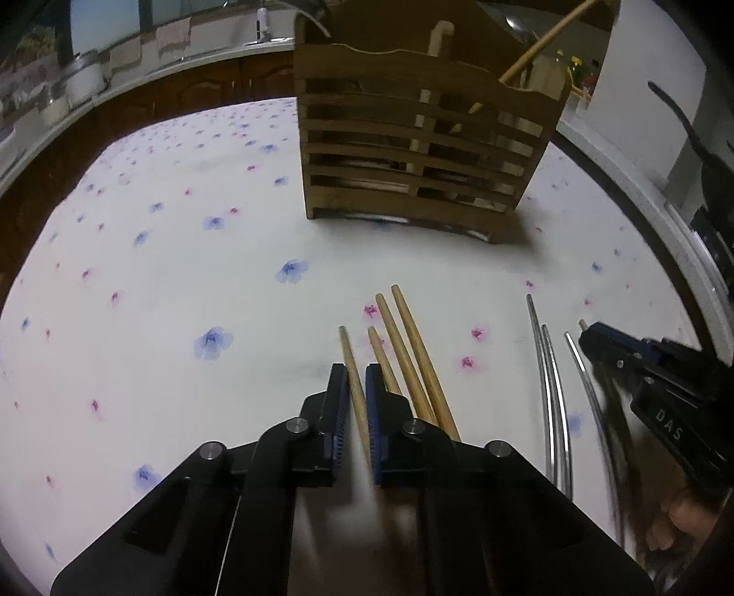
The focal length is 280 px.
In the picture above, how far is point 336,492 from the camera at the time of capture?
0.10m

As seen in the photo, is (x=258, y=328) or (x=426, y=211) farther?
(x=426, y=211)

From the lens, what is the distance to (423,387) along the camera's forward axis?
12.6 centimetres

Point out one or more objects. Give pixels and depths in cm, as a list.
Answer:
- single wooden chopstick (353, 362): 13.1 cm

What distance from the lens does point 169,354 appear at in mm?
123

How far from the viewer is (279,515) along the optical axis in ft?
0.14

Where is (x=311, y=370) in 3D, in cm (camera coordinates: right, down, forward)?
(-1.9, 3.2, 12.7)

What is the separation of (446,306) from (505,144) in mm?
102

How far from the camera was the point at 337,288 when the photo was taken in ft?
0.50

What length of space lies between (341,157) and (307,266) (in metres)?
0.07

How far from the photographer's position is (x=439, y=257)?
0.17 m

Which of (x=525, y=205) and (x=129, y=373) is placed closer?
(x=129, y=373)

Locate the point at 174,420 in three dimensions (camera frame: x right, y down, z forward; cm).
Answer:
(-8.4, 5.6, 10.5)

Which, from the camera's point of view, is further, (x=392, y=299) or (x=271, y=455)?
(x=392, y=299)

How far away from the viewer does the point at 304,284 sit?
0.502ft

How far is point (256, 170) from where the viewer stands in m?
0.22

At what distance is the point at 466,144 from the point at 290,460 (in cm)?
16.5

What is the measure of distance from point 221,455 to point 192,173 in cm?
25.0
